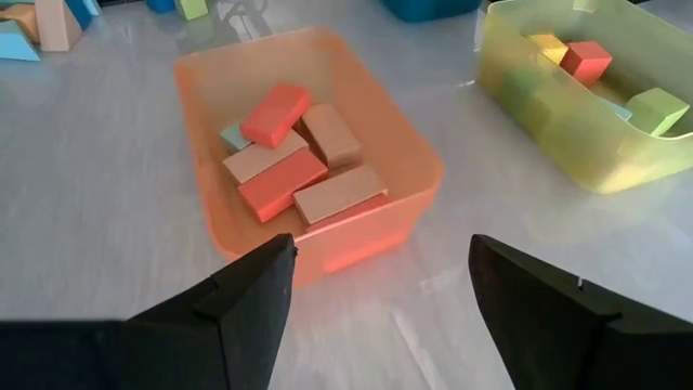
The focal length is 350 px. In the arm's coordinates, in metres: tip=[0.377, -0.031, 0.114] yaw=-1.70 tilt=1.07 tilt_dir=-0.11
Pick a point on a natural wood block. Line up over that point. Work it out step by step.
Natural wood block: pixel (348, 189)
Going straight down, the gripper lands at: (372, 361)
Error right in the picture: about -0.013 m
Error up in the picture: about 0.107 m
Picture right, in the arm's axes = (cos(yaw), sin(yaw)) = (cos(-1.70), sin(-1.70)) = (-0.129, -0.992)
Picture up, in the arm's axes = (-sin(yaw), cos(yaw)) = (0.992, -0.129)
Move = error right * picture right + error up * picture up = -0.013 * (-0.129, -0.992) + 0.107 * (0.992, -0.129) = (0.108, -0.001) m
New position = tip + move = (0.377, -0.031) + (0.108, -0.001) = (0.485, -0.032) m
Distance to move = sqrt(0.108^2 + (-0.001)^2) = 0.108 m
Lined up before the move (within 0.02 m)? 0.108 >= 0.02, so no
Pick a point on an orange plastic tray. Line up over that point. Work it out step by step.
Orange plastic tray: pixel (227, 75)
Going straight down, the gripper lands at: (372, 361)
Error right in the picture: about -0.106 m
Error up in the picture: about 0.194 m
Picture right, in the arm's axes = (cos(yaw), sin(yaw)) = (cos(-1.70), sin(-1.70)) = (-0.129, -0.992)
Picture up, in the arm's axes = (-sin(yaw), cos(yaw)) = (0.992, -0.129)
Move = error right * picture right + error up * picture up = -0.106 * (-0.129, -0.992) + 0.194 * (0.992, -0.129) = (0.206, 0.080) m
New position = tip + move = (0.377, -0.031) + (0.206, 0.080) = (0.583, 0.049) m
Distance to move = sqrt(0.206^2 + 0.080^2) = 0.221 m
Lined up before the move (within 0.02 m)? 0.221 >= 0.02, so no
